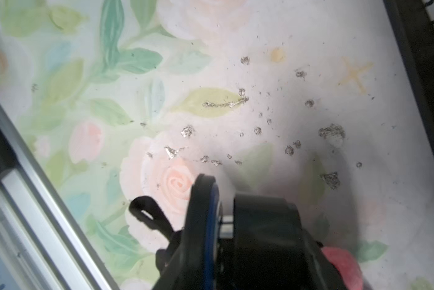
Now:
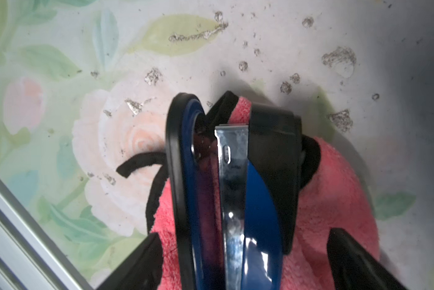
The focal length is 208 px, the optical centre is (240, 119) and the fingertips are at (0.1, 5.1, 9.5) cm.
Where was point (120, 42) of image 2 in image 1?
[165, 103]
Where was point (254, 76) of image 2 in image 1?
[265, 139]
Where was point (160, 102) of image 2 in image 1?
[191, 151]
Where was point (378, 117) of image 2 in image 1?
[360, 180]
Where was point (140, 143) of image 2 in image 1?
[172, 181]
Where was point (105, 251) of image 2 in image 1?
[136, 263]
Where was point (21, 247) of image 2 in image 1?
[69, 253]
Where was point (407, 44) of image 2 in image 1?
[385, 128]
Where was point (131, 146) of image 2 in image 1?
[165, 182]
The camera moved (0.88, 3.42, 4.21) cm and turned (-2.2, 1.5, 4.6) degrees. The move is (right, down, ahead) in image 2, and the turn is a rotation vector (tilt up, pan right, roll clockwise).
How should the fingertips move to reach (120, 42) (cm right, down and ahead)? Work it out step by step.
Same point in image 1: (165, 103)
Lens distortion: small
Corrected for the turn = (165, 103) rotated by (2.2, -1.5, -4.6) degrees = (157, 101)
Disparity in y = 101 - 42 = 59 px
Pixels from centre = 101 - 119 = -18 px
Depth = (focal length * move down - pixels from centre * move ahead) / disparity = (208 * 3.42 - (-18) * 4.21) / 59 = (711.36 - (-75.78)) / 59 = 787.14 / 59 = 13.3 cm
Right of the camera ~ -7.7 cm
Down from the camera ~ -4.6 cm
Offset = (right, down, depth) - fingertips = (-7.7, -4.6, 13.3) - (0.1, 5.1, 9.5) = (-7.8, -9.7, 3.8) cm
Between the fingers? no
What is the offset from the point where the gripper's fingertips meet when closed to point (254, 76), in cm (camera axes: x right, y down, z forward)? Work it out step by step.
Same point in image 1: (265, 139)
Lens distortion: small, but non-square pixels can throw off triangulation
Depth ~ 13.8 cm
Right of the camera ~ 0.9 cm
Down from the camera ~ -2.6 cm
Offset = (right, down, depth) - fingertips = (0.9, -2.6, 13.8) - (0.1, 5.1, 9.5) = (0.8, -7.7, 4.3) cm
Between the fingers? no
